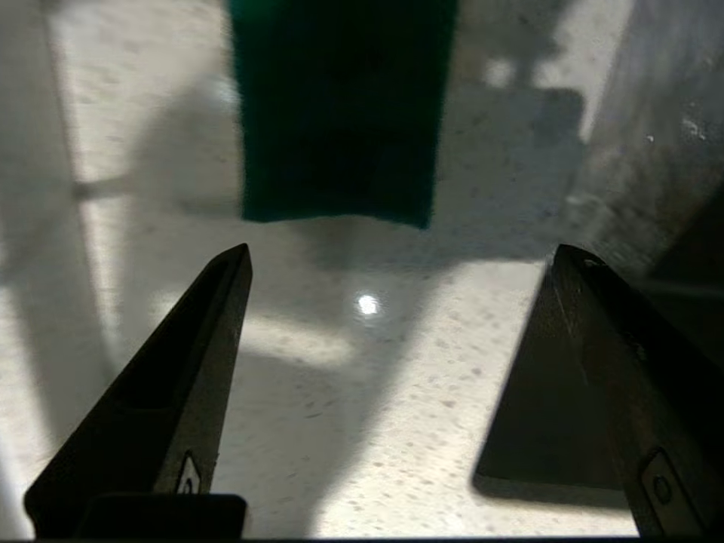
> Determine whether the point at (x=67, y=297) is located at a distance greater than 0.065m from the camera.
yes
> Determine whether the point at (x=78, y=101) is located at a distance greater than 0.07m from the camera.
yes
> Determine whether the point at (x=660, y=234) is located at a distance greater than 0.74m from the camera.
no
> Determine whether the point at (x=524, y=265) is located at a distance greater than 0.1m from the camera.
yes
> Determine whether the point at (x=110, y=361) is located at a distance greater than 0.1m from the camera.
yes
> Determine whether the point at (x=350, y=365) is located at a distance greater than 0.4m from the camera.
no
